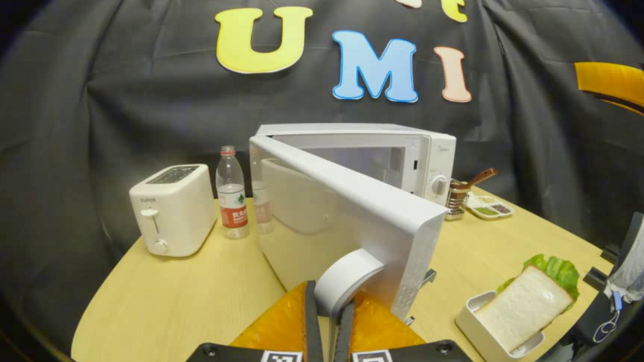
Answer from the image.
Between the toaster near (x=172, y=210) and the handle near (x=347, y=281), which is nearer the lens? handle
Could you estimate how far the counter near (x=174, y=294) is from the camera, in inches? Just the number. 12
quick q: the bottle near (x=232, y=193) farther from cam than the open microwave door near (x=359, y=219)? yep
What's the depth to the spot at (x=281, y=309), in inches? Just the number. 4
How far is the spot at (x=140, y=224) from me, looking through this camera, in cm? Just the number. 38
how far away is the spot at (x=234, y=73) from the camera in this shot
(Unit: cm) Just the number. 66
